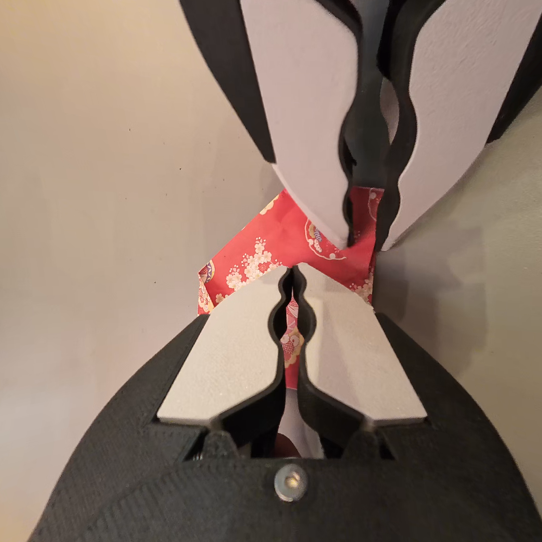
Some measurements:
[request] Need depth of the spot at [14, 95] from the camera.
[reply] It's 227 mm away.
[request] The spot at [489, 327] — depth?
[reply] Roughly 112 mm from the viewpoint.
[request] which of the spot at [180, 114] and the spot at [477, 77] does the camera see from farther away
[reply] That's the spot at [180, 114].
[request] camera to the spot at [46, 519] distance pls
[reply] 48 mm, roughly.
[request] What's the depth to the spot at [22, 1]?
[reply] Somewhere near 228 mm.
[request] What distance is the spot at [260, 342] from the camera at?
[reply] I'd estimate 82 mm.
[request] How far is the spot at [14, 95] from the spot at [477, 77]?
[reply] It comes to 293 mm.
